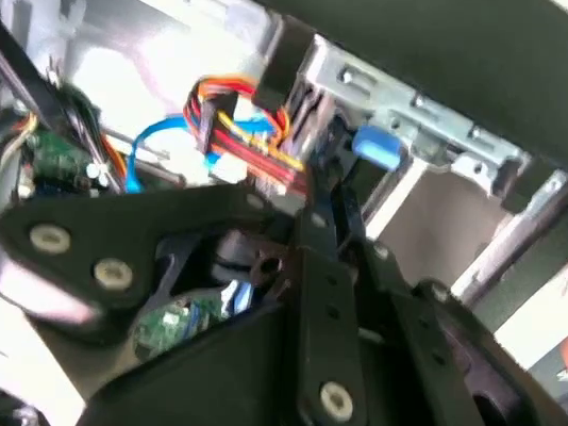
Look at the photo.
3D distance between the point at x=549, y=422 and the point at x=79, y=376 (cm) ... 9.2
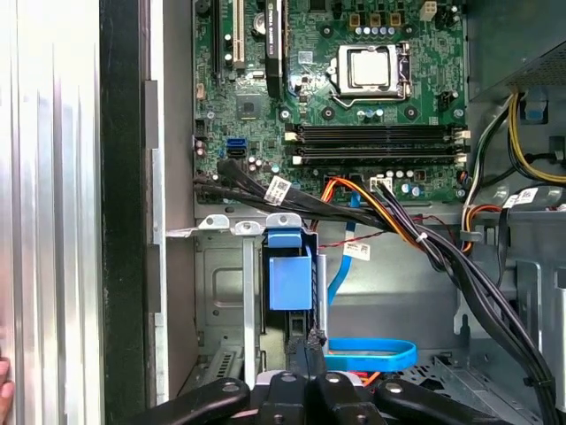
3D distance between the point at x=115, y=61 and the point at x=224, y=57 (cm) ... 17.1
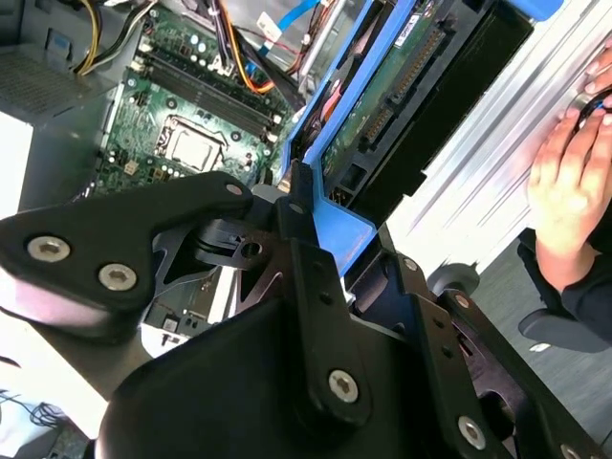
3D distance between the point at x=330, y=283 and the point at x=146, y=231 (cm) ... 4.3
